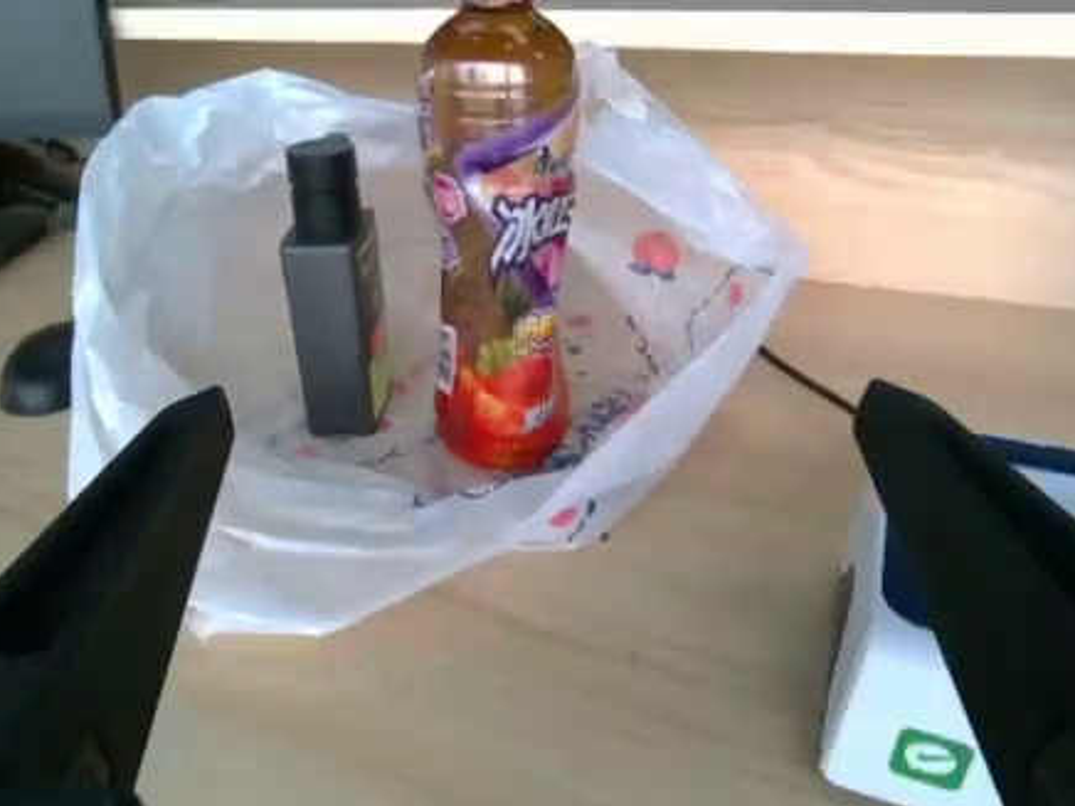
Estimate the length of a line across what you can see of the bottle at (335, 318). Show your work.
True size ~ 13.5 cm
Opposite edges: (319, 140), (346, 434)
Size in pixels = sqrt((346 - 319)**2 + (434 - 140)**2) = 295 px
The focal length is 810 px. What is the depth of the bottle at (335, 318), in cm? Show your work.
Distance from the camera = focal length * true size / size in pixels = 810 * 13.5 / 295 = 37.1 cm
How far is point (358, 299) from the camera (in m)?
0.35
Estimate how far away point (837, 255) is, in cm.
54.8
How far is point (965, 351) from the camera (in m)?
0.46
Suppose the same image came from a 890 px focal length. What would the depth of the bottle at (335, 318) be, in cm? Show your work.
Distance from the camera = focal length * true size / size in pixels = 890 * 13.5 / 295 = 40.7 cm
